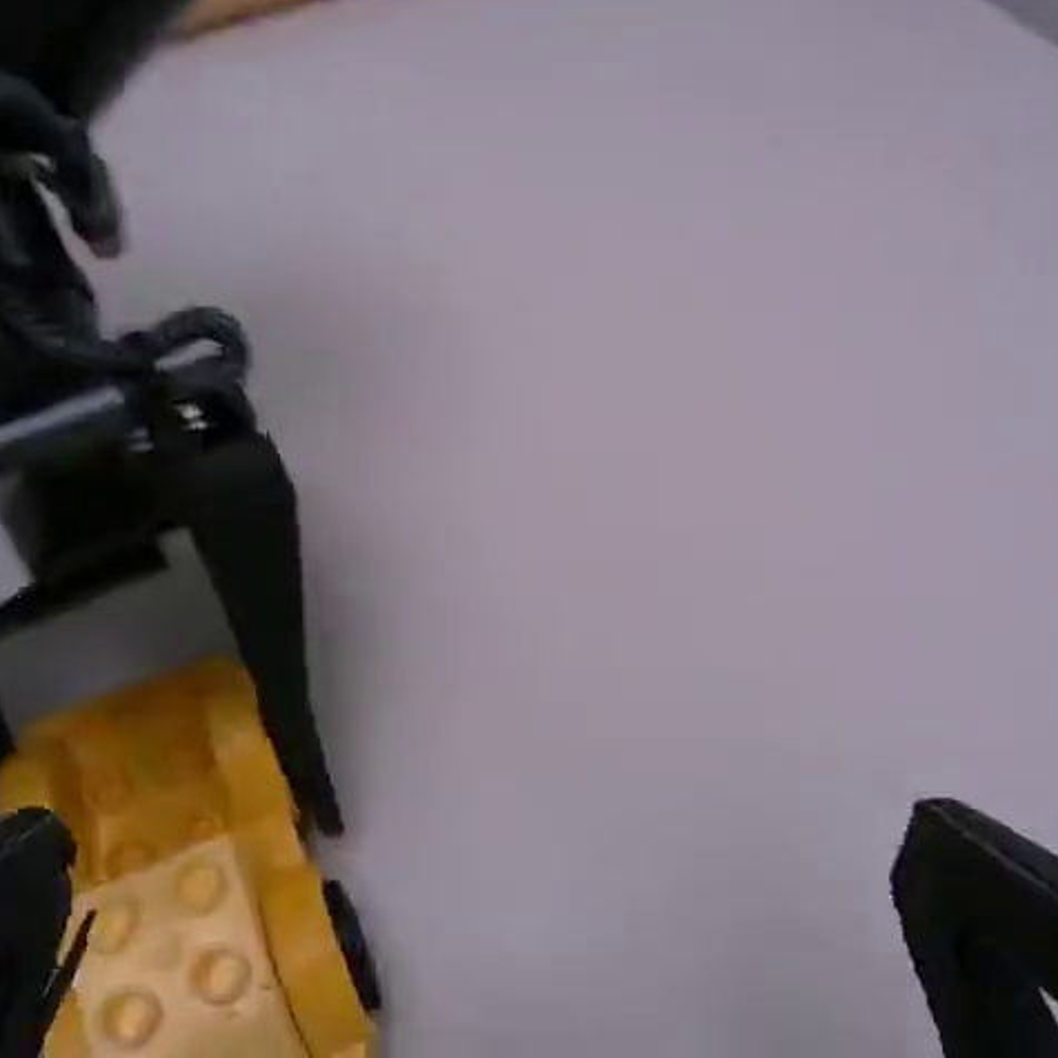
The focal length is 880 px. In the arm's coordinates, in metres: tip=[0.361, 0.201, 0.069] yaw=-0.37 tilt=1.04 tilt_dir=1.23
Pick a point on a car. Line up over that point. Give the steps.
Car: pixel (194, 883)
Spot straight below the gripper: (519, 980)
Offset right in the picture ≈ -0.060 m
Offset up in the picture ≈ 0.012 m
Picture right, in the arm's axes = (cos(yaw), sin(yaw)) = (cos(-0.37), sin(-0.37)) = (0.932, -0.362)
Picture up, in the arm's axes = (-sin(yaw), cos(yaw)) = (0.362, 0.932)
Move = offset right × picture right + offset up × picture up = -0.060 × (0.932, -0.362) + 0.012 × (0.362, 0.932) = (-0.052, 0.033) m
Goal = tip + move = (0.361, 0.201) + (-0.052, 0.033) = (0.309, 0.234) m
Distance to move = √((-0.052)² + 0.033²) = 0.062 m
Lined up before moving (within 0.02 m)? 0.062 ≥ 0.02, so no
